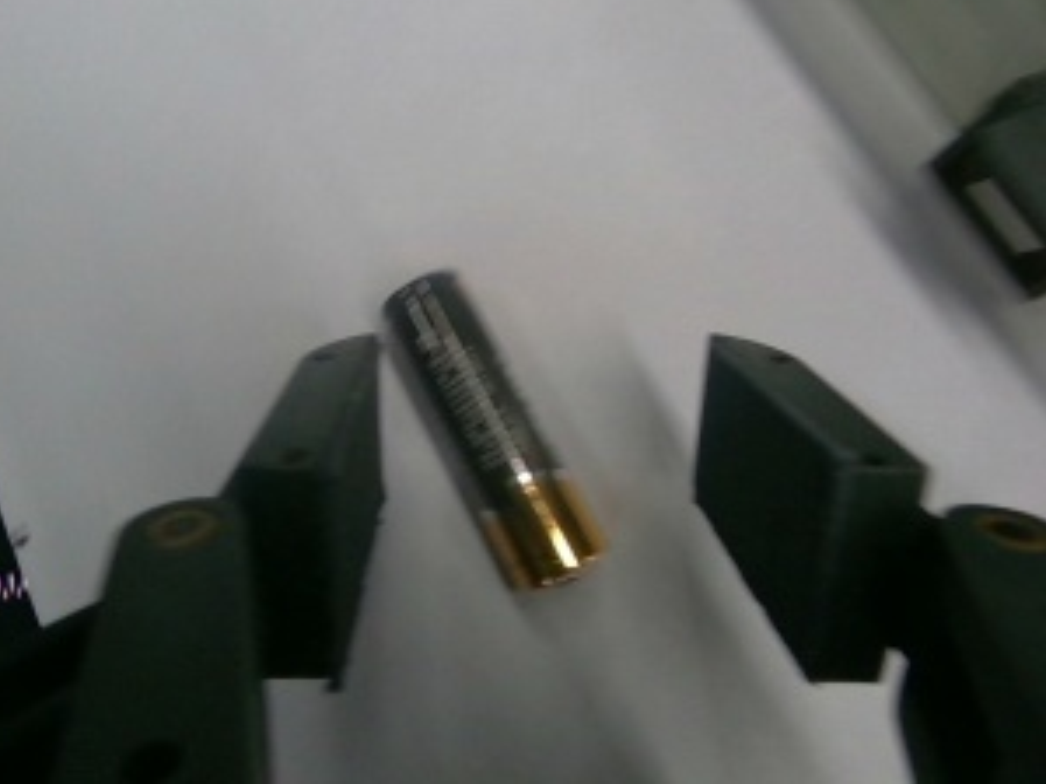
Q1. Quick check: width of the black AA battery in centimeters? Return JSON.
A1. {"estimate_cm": 1.3}

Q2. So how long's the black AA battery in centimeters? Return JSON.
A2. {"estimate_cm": 5.0}

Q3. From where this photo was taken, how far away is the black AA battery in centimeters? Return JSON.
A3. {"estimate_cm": 11.1}

